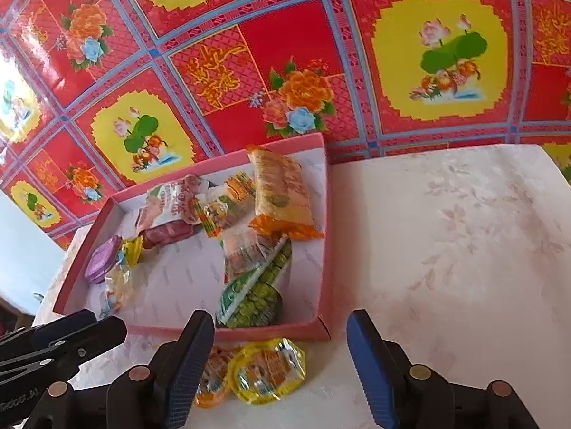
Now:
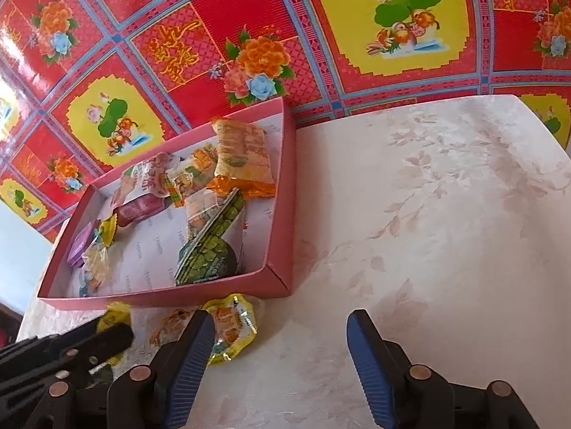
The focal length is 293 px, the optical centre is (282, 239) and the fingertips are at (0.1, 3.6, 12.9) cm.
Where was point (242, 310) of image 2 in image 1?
[290, 355]
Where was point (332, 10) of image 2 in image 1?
[381, 51]
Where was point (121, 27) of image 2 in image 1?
[160, 41]
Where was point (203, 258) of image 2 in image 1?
[253, 305]
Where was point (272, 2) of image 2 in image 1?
[323, 35]
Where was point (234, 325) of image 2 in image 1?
[282, 369]
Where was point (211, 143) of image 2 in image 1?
[245, 172]
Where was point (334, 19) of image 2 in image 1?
[382, 60]
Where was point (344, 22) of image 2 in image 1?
[391, 64]
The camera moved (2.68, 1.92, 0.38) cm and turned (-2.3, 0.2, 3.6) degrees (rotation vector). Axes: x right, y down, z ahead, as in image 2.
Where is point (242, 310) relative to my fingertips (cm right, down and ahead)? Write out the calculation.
Same point in image 1: (290, 355)
Lens distortion: small
Without the rotation = (290, 355) rotated by (2.3, -0.2, -3.6) degrees = (296, 341)
Parallax in x = 296 - 242 = 54 px
Pixels from centre = 296 - 282 = 14 px
Depth = (focal length × move right - pixels from centre × move ahead) / parallax = (293 × 2.68 - 14 × 0.38) / 54 = (785.24 - 5.32) / 54 = 779.92 / 54 = 14.4 cm
Right of the camera = (x - centre x) × depth / focal length = (242 - 282) × 14.4 / 293 = -2.0 cm
Down from the camera = (y - centre y) × depth / focal length = (310 - 239) × 14.4 / 293 = 3.5 cm
From the fingertips = (right, down, depth) - fingertips = (-2.0, 3.5, 14.4) - (0.1, 3.6, 12.9) = (-2.1, -0.1, 1.5) cm
Between the fingers? maybe
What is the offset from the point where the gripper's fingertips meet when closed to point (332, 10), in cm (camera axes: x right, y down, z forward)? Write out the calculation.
Same point in image 1: (381, 51)
Lens distortion: too large to triangulate
Estimated depth ≈ 16.3 cm
Right of the camera ≈ 3.7 cm
Down from the camera ≈ -16.8 cm
From the fingertips = (right, down, depth) - fingertips = (3.7, -16.8, 16.3) - (0.1, 3.6, 12.9) = (3.6, -20.4, 3.4) cm
Between the fingers? no
